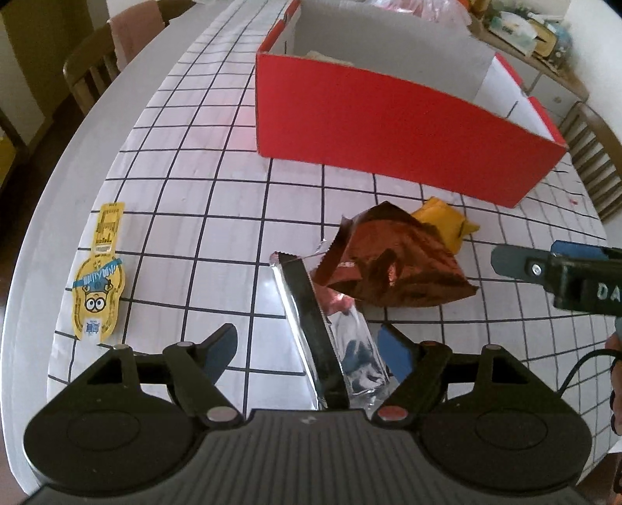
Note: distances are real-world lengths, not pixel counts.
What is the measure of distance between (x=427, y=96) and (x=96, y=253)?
27.4cm

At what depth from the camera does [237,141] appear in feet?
0.859

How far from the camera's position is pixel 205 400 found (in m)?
0.064

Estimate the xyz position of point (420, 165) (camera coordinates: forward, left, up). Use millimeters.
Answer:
(235, -100, 83)

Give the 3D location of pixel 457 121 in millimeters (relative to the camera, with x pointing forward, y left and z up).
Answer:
(178, -111, 102)

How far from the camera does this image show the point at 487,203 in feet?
0.859

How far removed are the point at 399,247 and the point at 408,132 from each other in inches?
4.02

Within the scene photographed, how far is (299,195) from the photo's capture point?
0.788 feet

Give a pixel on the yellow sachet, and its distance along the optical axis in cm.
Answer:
[99,288], 17.8 cm

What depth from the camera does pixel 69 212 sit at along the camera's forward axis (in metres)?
0.214

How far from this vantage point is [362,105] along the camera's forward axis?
0.608 ft

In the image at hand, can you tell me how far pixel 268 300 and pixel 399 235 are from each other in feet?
0.321

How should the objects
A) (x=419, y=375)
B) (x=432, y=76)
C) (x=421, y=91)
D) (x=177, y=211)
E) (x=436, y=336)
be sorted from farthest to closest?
(x=432, y=76), (x=177, y=211), (x=436, y=336), (x=421, y=91), (x=419, y=375)

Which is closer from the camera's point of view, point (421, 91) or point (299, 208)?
point (421, 91)

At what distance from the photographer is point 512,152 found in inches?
7.42

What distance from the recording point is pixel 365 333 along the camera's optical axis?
175mm

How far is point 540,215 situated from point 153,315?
414 millimetres

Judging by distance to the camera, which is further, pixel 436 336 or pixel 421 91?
pixel 436 336
